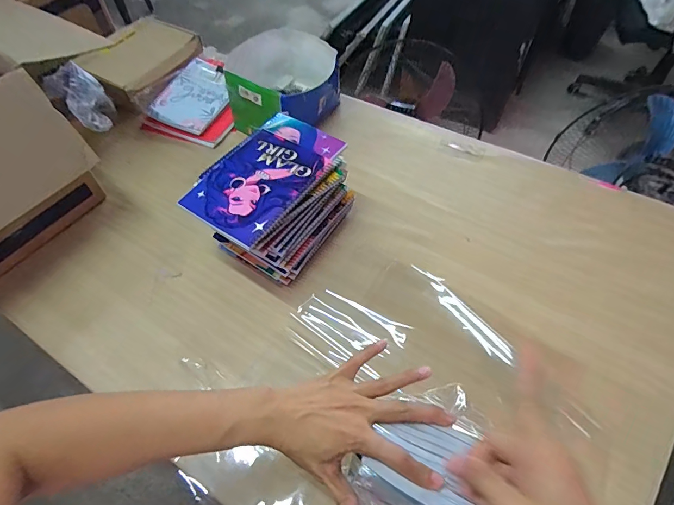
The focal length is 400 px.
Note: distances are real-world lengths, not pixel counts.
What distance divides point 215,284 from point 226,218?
0.18 metres

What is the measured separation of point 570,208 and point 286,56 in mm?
717

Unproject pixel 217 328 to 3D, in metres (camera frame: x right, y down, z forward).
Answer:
(-0.199, 0.126, 0.649)

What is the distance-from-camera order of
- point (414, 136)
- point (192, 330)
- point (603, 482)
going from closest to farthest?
1. point (603, 482)
2. point (192, 330)
3. point (414, 136)

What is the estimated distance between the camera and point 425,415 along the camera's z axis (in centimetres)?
36.8

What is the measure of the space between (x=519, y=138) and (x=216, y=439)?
8.946 feet

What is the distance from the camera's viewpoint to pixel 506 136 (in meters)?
2.58

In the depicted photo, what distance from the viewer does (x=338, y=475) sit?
1.150 feet

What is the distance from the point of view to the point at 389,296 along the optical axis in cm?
69.2

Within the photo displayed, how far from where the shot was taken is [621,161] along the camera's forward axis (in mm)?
1122

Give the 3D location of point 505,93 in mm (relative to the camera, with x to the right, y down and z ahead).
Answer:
(923, -881, 2285)

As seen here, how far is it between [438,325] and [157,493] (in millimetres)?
1290

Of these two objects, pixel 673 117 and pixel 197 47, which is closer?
pixel 673 117

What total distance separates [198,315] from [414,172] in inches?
20.24

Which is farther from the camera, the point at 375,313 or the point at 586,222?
the point at 586,222

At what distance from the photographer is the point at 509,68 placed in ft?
7.28

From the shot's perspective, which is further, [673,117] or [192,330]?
[673,117]

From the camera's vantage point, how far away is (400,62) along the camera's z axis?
102.51 inches

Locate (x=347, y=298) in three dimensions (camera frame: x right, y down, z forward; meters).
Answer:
(0.015, 0.078, 0.683)

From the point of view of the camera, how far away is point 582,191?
0.81m

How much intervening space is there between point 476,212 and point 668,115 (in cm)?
59.6

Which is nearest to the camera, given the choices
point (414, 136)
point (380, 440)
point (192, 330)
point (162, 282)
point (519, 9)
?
point (380, 440)

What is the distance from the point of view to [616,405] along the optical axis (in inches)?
23.40
